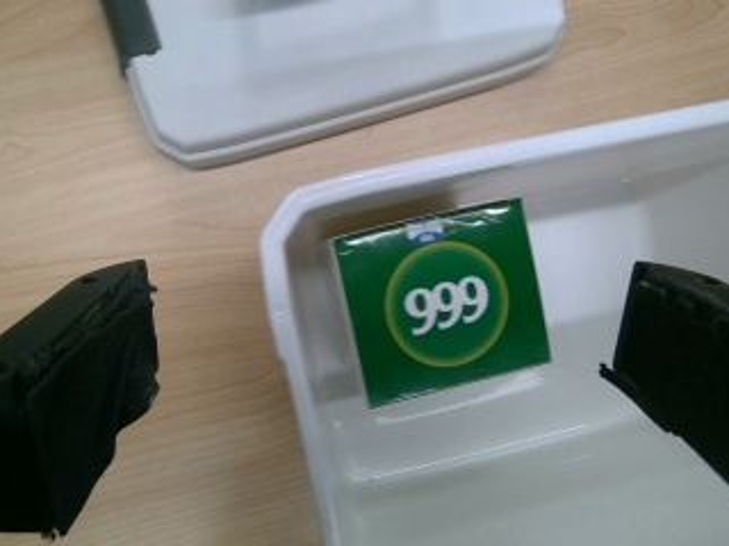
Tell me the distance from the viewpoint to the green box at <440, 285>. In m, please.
About 0.212 m
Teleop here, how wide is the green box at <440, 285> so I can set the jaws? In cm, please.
About 8.4 cm
